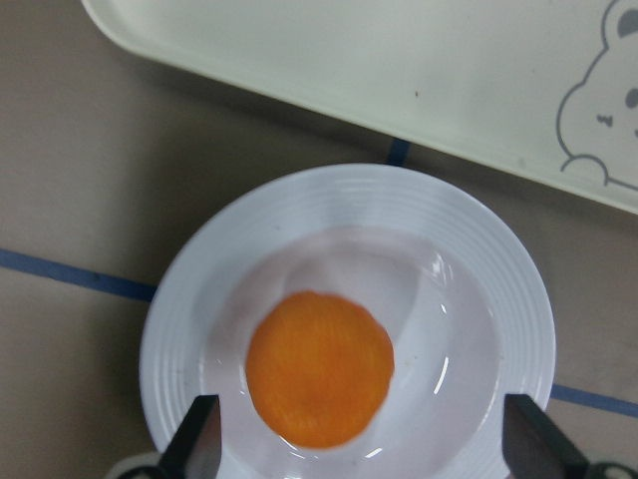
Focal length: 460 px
Distance between the surface at (44, 442) and the surface at (315, 135) please
I need it in cm. Answer: 24.1
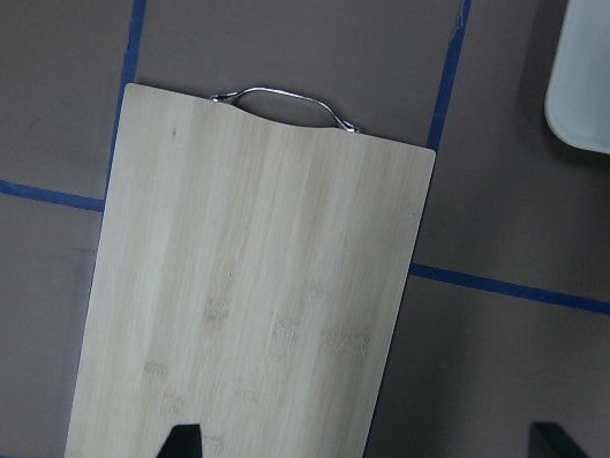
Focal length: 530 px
Distance between the surface at (194, 435) and the surface at (479, 115) please
I need it in cm. Answer: 33.9
